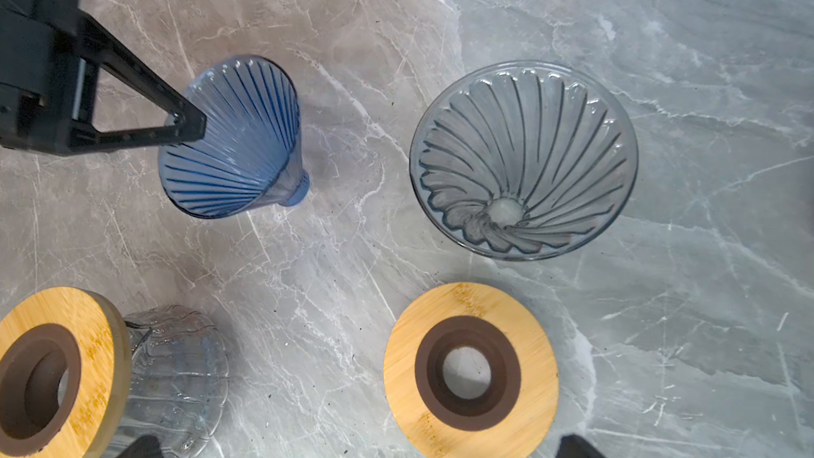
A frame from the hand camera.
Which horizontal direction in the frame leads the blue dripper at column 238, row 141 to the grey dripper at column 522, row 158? Right
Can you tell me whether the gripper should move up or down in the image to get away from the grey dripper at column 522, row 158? Down
